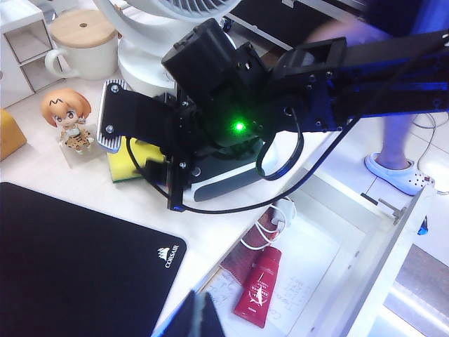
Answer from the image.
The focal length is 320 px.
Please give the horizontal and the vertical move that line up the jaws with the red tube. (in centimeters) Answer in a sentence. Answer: To center the red tube on the tool axis, the gripper moves 4.0 centimetres right and 35.7 centimetres down.
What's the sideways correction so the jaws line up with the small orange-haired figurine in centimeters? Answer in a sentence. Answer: The side offset from the fingertips to the small orange-haired figurine works out to 20.1 centimetres left.
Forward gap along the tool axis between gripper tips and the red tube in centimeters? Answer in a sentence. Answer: For the fingertips to be even with the red tube, the arm must advance 27.1 centimetres.
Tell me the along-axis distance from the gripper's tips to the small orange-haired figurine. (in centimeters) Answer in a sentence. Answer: The forward offset of the small orange-haired figurine from the gripper's fingertips along the gripper's axis is 32.1 centimetres.
